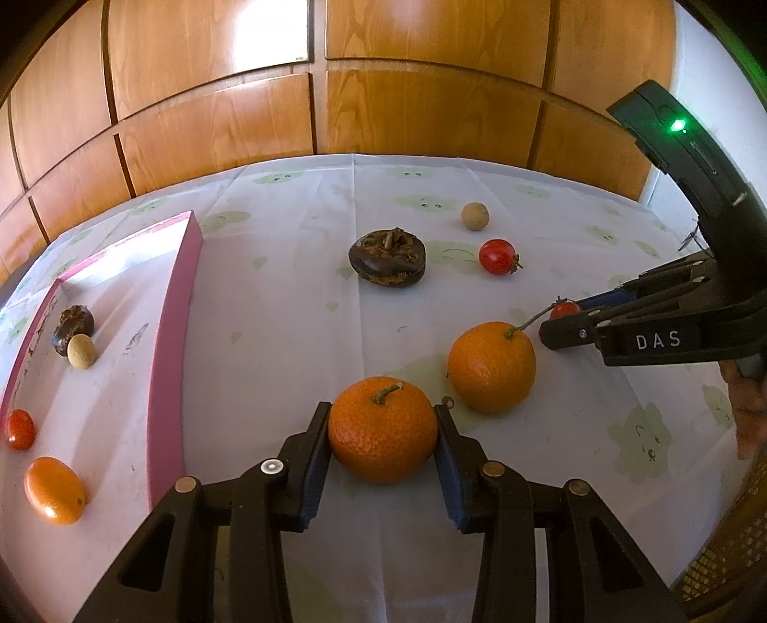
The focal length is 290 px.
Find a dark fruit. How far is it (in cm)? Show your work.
Pixel: (389, 258)
Opposite edges: (349, 257), (425, 257)
Apparent size = 425 - 349 = 76 px
Physical size ≈ 4.8 cm
Depth = focal length · physical size / apparent size = 290 · 4.8 / 76 = 18.3 cm
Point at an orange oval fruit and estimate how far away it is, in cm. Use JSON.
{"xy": [382, 422], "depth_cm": 8.8}
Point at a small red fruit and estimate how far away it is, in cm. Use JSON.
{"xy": [499, 258], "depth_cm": 19.3}
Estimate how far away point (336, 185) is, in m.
0.30
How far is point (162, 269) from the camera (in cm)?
19.0
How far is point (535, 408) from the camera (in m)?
0.13
